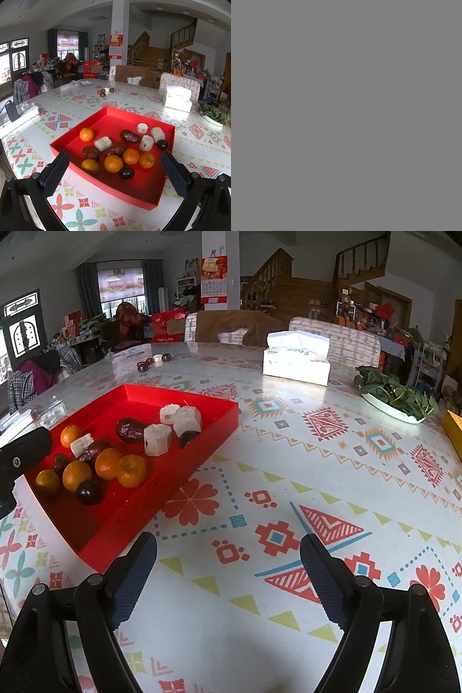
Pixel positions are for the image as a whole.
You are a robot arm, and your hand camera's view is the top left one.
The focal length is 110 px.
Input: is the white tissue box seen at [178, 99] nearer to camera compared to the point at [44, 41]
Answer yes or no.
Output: yes
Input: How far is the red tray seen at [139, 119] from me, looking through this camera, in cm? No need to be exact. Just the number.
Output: 33
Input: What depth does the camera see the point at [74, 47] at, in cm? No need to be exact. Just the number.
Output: 518
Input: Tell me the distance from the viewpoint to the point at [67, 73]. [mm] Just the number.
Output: 3162
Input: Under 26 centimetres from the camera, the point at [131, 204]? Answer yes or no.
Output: yes
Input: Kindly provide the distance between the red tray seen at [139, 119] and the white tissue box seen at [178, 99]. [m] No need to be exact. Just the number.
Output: 0.25
